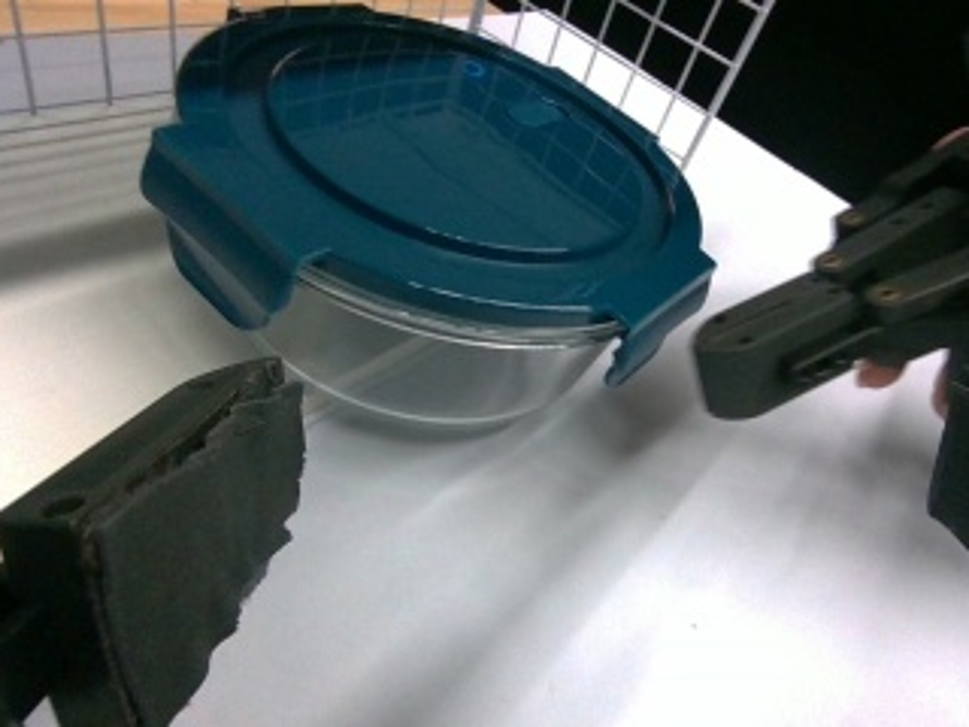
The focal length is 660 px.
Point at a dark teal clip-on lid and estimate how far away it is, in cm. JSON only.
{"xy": [428, 168], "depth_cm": 18.3}
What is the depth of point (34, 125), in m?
0.230
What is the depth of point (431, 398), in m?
0.175
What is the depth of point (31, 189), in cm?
21.0
